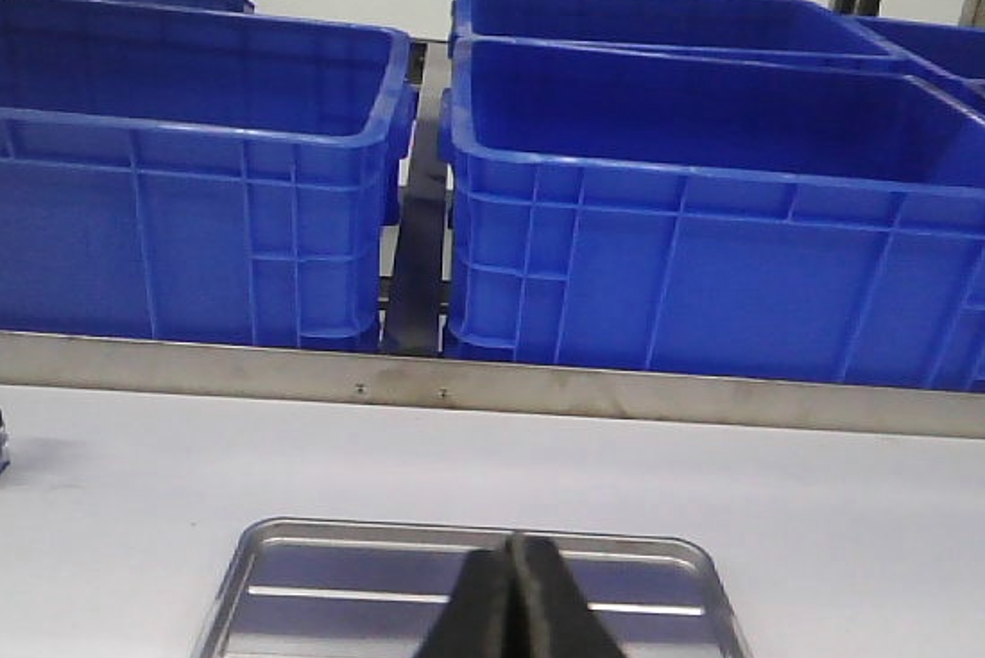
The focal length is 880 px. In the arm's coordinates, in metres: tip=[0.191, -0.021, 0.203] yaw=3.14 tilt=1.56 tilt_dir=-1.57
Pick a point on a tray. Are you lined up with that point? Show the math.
Tray: at (325, 608)
Spot straight below the gripper: below the picture
Error right in the picture ~ -0.067 m
Error up in the picture ~ 0.242 m
Picture right, in the arm's axes = (cos(yaw), sin(yaw)) = (cos(3.14), sin(3.14)) = (-1.000, 0.002)
Picture up, in the arm's axes = (-sin(yaw), cos(yaw)) = (-0.002, -1.000)
Move = error right * picture right + error up * picture up = -0.067 * (-1.000, 0.002) + 0.242 * (-0.002, -1.000) = (0.067, -0.242) m
Target = tip + move = (0.191, -0.021) + (0.067, -0.242) = (0.258, -0.263) m
Distance to move = sqrt(0.067**2 + (-0.242)**2) = 0.251 m
Lined up (within 0.02 m)? 0.251 >= 0.02, so no
